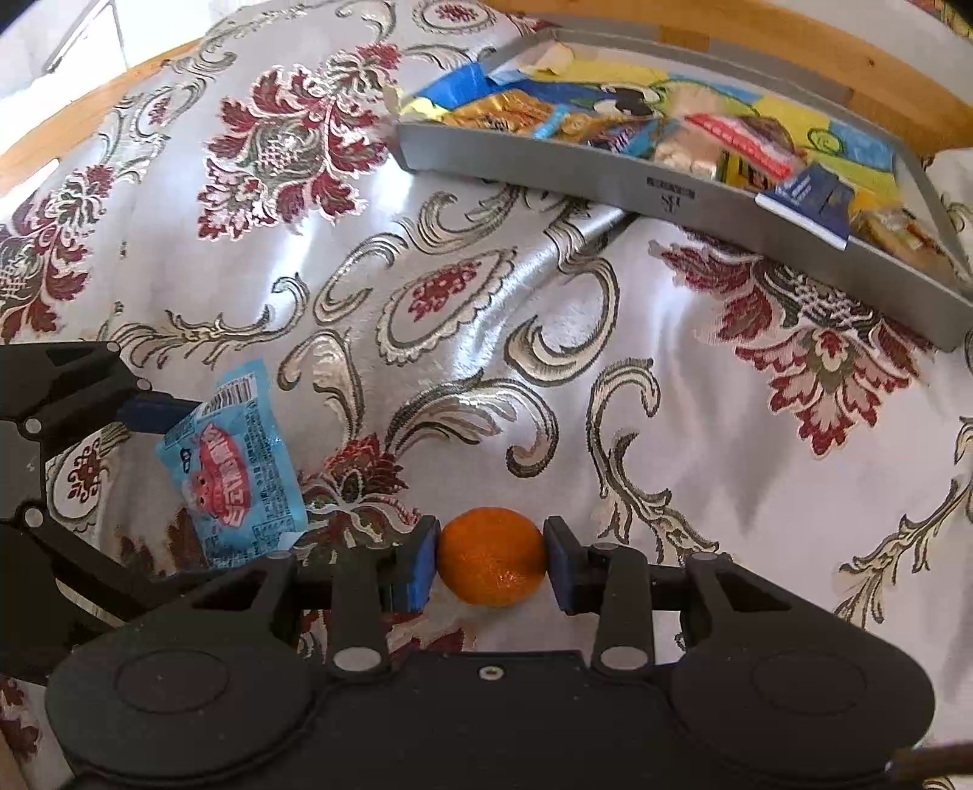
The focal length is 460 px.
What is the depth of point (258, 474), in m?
0.167
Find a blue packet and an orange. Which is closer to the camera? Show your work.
Blue packet: pixel (228, 459), depth ≈ 16.6 cm
Orange: pixel (491, 558), depth ≈ 12.3 cm
Compare the depths: 12.3 < 16.6
Answer: orange
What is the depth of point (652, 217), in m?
0.211
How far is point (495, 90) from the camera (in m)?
0.277
